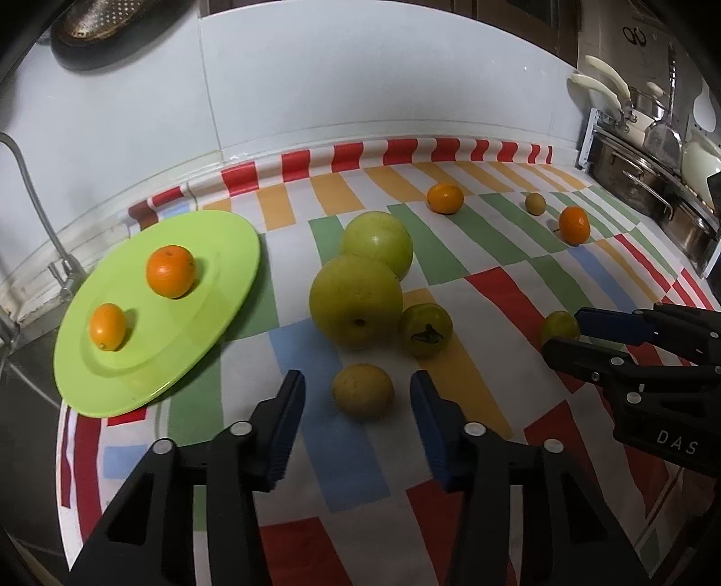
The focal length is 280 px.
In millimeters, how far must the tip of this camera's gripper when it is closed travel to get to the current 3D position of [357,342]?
18

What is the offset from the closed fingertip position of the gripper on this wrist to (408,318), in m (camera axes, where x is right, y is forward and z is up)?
(0.026, 0.007, 0.029)

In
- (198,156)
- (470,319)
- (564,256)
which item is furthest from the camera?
(198,156)

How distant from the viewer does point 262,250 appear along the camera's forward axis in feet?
0.72

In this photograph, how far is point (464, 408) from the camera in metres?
0.13

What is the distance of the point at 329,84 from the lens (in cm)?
25.3

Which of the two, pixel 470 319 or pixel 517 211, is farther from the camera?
pixel 517 211

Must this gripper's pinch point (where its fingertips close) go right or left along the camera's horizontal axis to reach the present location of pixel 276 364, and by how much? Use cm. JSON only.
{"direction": "left", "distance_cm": 4.4}

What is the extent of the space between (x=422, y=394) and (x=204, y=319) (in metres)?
0.14

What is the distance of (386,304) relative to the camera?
12.9 cm

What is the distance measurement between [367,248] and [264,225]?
13.4 cm

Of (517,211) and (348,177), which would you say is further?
(348,177)

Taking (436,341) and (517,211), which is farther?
(517,211)

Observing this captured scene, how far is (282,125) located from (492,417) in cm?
35.5

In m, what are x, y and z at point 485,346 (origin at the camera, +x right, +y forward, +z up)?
(0.076, 0.150, -0.023)

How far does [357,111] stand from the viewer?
0.29m

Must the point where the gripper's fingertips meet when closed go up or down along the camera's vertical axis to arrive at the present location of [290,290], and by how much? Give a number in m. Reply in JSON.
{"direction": "up", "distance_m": 0.046}

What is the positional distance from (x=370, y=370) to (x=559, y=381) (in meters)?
0.12

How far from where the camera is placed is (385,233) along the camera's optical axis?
0.16m

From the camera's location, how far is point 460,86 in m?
0.29

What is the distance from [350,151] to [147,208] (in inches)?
10.46

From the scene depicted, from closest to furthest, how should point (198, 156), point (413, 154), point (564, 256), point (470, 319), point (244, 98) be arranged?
point (470, 319), point (564, 256), point (244, 98), point (198, 156), point (413, 154)

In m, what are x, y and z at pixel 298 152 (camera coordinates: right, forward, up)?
(-0.069, 0.288, 0.184)

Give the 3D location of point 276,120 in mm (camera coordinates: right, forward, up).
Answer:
(-98, 268, 224)

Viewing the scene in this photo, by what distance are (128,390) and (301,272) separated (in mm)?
145

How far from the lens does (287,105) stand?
259 millimetres

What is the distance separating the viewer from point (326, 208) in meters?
0.26
